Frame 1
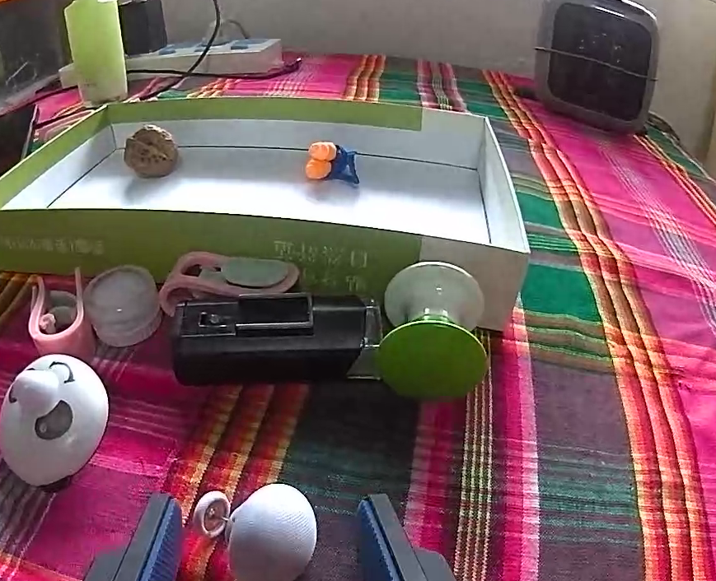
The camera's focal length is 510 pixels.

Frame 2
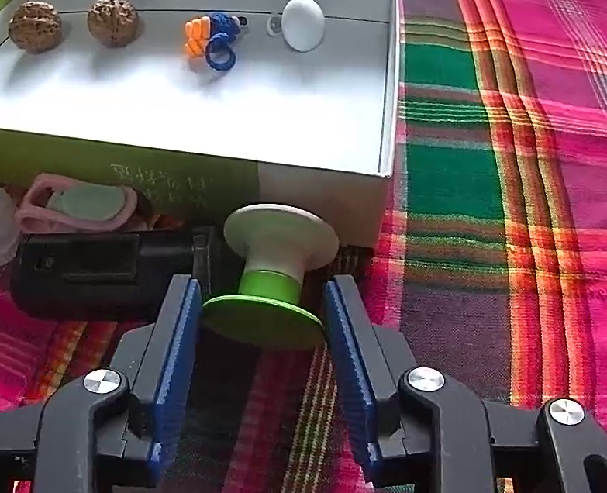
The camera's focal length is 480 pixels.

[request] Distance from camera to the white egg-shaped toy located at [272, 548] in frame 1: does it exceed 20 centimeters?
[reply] No.
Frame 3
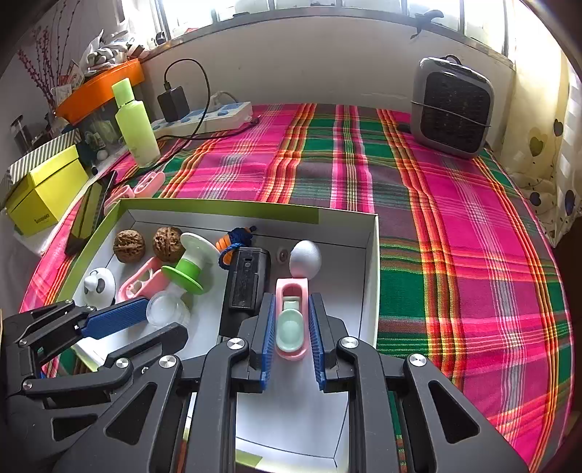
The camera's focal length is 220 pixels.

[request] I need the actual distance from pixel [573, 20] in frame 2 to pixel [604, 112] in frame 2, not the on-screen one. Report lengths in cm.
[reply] Roughly 9.6 centimeters in a straight line.
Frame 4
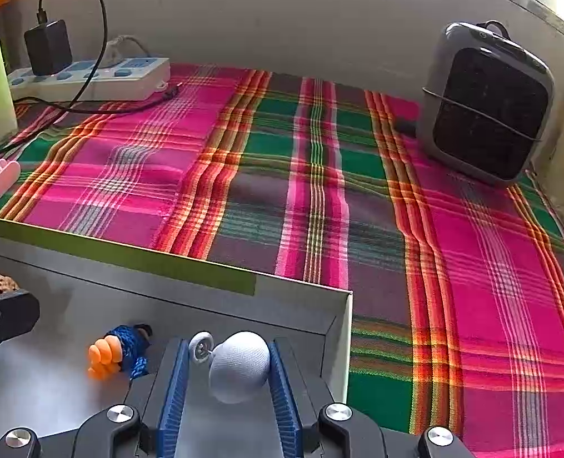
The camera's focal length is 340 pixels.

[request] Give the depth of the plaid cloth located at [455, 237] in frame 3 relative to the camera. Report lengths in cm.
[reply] Looks like 15.4 centimeters.
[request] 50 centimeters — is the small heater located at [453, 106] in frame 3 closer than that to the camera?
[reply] Yes.
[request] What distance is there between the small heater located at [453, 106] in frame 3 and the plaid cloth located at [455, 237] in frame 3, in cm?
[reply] I get 17.9 centimeters.
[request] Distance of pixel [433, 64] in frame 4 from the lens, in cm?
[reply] That's 24.9 centimeters.
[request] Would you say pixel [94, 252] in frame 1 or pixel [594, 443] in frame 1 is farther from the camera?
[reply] That's pixel [94, 252] in frame 1.
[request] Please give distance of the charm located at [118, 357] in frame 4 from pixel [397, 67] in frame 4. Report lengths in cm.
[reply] That's roughly 48.6 centimeters.
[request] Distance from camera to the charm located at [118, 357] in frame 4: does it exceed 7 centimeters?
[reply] Yes.
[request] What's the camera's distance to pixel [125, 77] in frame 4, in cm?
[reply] I'd estimate 29.4 centimeters.
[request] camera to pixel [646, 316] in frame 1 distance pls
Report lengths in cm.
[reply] Roughly 20.4 centimeters.
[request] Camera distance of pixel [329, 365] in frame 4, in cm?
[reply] Approximately 13.0 centimeters.
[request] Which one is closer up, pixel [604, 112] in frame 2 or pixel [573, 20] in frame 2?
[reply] Looks like pixel [604, 112] in frame 2.
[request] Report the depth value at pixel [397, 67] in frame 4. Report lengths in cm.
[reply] Depth: 43.4 centimeters.
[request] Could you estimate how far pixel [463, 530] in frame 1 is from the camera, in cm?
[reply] Somewhere near 12.3 centimeters.
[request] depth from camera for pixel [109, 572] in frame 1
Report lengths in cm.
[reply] Depth: 7.4 centimeters.
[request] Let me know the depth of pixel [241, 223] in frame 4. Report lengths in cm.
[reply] About 19.7 centimeters from the camera.
